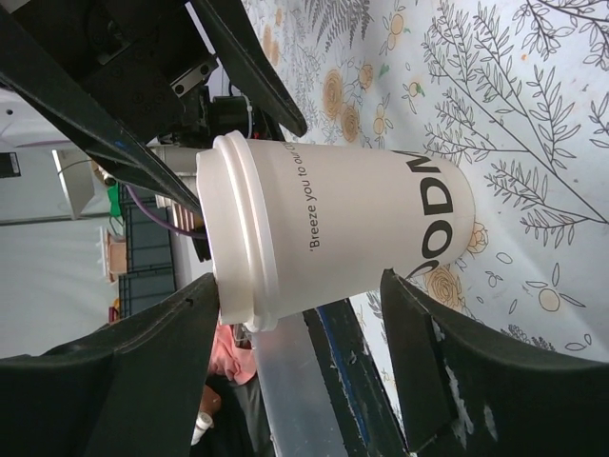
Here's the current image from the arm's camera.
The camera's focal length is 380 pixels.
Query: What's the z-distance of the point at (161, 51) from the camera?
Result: Roughly 211 millimetres.
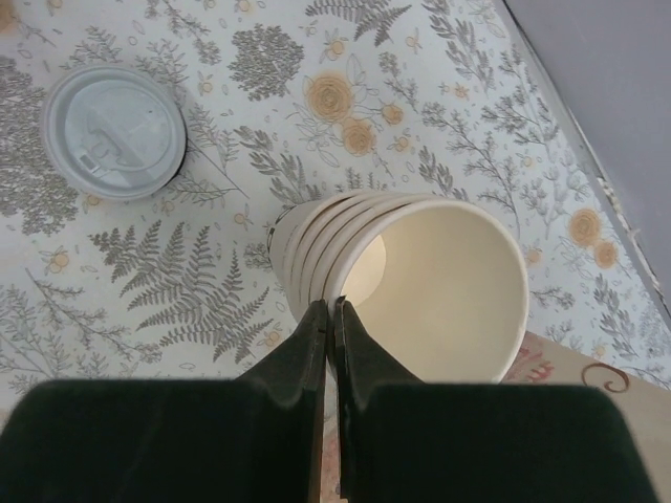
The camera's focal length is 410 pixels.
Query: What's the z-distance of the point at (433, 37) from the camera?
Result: Roughly 366 millimetres.
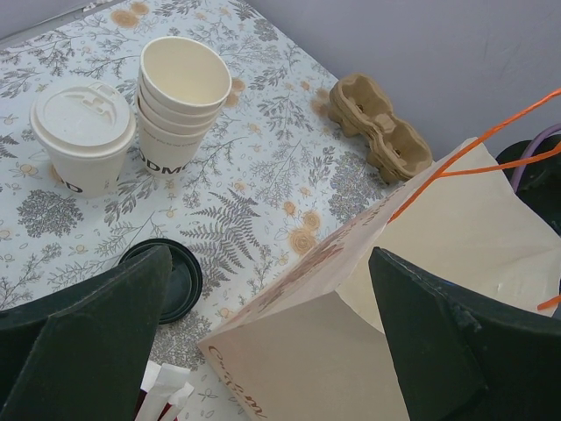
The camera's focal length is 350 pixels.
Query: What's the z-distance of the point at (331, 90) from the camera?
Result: Roughly 587 millimetres.
